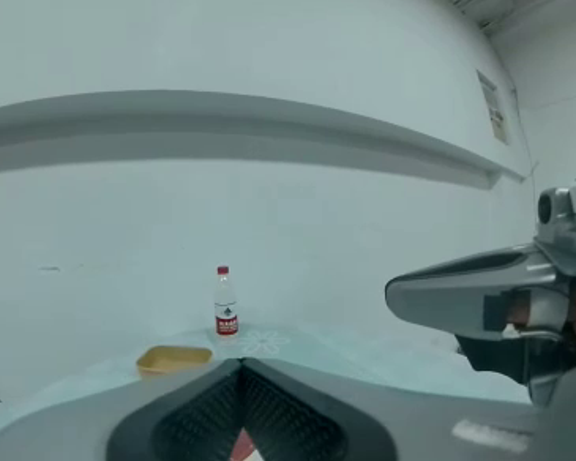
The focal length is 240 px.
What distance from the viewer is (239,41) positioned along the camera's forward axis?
2.222ft

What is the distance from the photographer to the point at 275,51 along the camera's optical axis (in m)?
0.73

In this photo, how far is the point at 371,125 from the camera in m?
0.98

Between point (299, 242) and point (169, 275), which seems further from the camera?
point (299, 242)

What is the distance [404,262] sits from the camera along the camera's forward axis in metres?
1.18

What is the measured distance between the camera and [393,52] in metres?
1.00

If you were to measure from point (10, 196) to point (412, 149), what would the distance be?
1.81 m

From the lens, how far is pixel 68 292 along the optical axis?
0.55 meters

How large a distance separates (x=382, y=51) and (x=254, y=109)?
27.86 inches

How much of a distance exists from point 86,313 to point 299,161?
959mm

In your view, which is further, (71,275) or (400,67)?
(400,67)

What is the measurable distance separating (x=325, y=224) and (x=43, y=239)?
1045 millimetres

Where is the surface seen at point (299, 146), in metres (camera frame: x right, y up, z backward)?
(0.051, 0.336, -0.944)

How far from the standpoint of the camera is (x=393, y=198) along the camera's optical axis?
3.808 feet

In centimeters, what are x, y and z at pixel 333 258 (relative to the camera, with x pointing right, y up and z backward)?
(18.9, -11.2, -98.9)

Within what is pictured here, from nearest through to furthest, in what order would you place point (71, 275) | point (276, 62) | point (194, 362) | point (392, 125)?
point (194, 362)
point (71, 275)
point (276, 62)
point (392, 125)

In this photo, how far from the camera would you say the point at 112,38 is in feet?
1.65

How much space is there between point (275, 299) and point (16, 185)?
1.03 meters

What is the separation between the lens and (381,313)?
110.6 centimetres

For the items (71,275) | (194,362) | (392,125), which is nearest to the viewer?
(194,362)

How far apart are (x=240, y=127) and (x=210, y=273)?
550mm

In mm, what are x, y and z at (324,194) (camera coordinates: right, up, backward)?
(148, 143, -982)

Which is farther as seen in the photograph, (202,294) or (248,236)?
(248,236)
